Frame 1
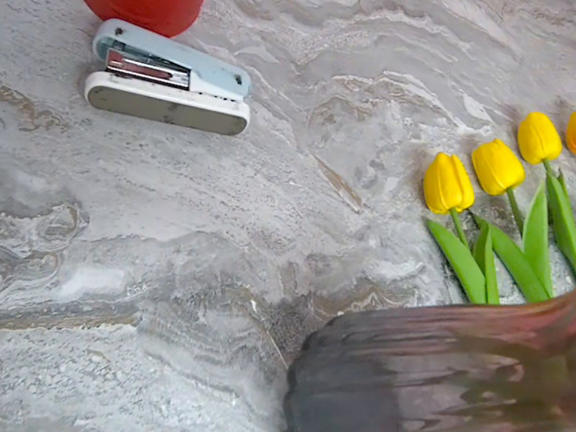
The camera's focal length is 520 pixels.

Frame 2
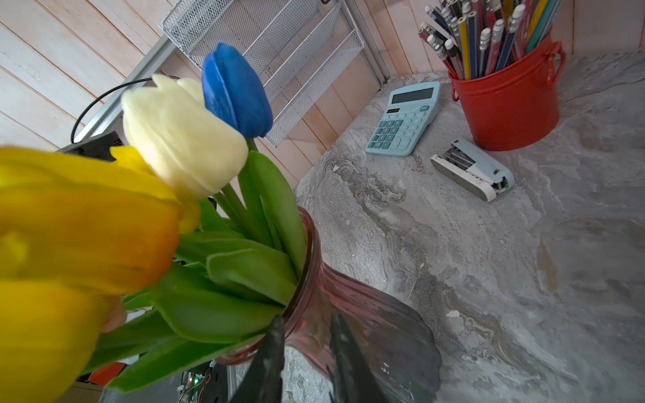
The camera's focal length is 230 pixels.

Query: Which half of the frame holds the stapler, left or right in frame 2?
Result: right
